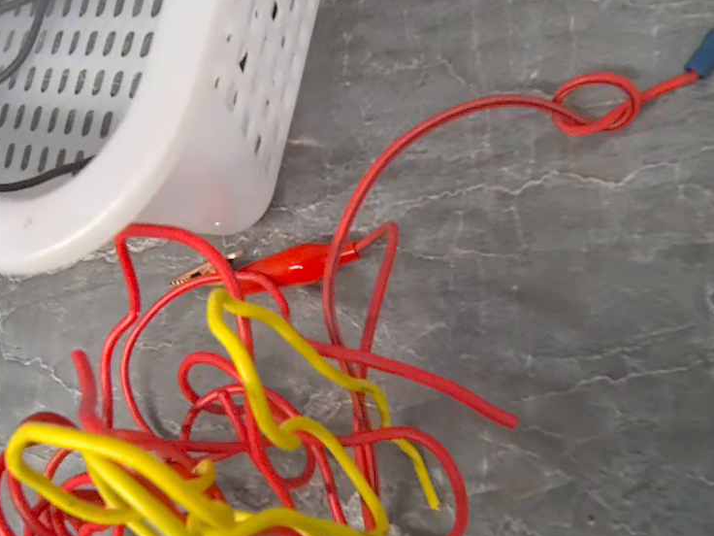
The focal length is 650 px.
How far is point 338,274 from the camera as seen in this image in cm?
21.3

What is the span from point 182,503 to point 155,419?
0.364ft

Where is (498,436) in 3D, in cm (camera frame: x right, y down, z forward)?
(3.9, 4.5, 18.5)

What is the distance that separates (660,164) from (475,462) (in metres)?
0.093

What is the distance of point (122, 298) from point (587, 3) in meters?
0.180

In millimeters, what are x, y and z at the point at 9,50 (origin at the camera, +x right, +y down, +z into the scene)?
(-151, -87, 281)

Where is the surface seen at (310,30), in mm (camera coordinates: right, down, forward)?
(-16, -74, 226)

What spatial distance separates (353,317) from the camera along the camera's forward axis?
0.681 ft

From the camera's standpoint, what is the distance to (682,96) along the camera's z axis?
0.193 metres

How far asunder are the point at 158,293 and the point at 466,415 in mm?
117

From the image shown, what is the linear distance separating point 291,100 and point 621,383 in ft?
0.421

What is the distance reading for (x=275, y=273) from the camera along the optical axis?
20.9 centimetres

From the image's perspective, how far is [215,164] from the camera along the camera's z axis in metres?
0.165

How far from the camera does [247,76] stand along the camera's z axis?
172 millimetres

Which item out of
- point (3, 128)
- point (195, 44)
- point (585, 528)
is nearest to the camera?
point (195, 44)

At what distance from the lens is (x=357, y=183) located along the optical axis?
0.219m

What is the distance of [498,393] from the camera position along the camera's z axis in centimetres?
18.8

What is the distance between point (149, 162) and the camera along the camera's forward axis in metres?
0.114

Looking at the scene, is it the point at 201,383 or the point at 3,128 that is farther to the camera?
the point at 3,128

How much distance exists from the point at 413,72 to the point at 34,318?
16.8 centimetres

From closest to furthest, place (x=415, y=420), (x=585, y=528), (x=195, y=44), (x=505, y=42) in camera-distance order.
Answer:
(x=195, y=44) < (x=585, y=528) < (x=415, y=420) < (x=505, y=42)

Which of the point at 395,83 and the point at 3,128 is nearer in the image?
the point at 395,83
